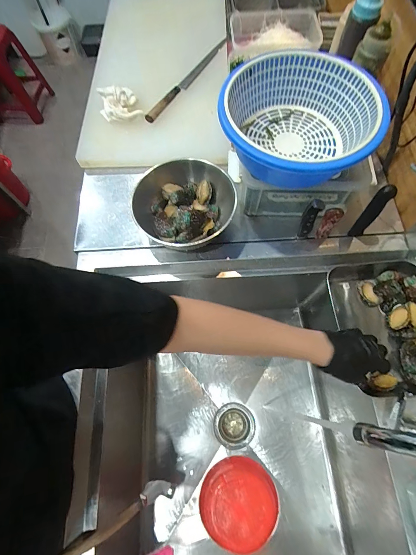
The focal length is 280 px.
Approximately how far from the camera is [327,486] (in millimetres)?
726

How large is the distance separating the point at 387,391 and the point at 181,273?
462mm

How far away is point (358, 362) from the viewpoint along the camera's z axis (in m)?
0.44

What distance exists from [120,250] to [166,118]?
38.0 centimetres

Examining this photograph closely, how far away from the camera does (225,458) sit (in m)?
0.76

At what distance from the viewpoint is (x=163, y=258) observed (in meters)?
0.63

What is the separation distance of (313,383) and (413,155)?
2.083ft

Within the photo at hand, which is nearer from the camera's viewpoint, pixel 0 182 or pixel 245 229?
pixel 245 229

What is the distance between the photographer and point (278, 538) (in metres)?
0.69

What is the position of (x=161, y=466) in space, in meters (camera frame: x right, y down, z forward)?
(-0.126, 0.509, 0.762)

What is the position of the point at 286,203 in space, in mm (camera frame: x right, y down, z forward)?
(173, -164, 627)

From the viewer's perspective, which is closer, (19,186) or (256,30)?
(256,30)

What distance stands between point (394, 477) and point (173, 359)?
56.5 cm

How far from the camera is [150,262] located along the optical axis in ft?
2.07

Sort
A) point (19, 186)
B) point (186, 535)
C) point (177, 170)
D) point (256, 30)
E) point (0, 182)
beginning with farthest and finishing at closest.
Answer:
point (19, 186) > point (0, 182) > point (256, 30) > point (186, 535) > point (177, 170)

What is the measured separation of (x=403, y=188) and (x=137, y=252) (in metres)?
0.63

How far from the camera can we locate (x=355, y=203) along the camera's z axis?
686 mm

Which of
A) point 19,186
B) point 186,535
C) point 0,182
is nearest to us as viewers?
point 186,535

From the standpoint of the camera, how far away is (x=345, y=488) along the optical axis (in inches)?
28.57

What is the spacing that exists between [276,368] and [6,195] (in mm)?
1778

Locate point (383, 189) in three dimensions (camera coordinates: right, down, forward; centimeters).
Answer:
(33.5, -16.7, 54.0)

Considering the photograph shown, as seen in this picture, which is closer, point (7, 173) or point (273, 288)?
point (273, 288)

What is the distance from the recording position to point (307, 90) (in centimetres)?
58.5
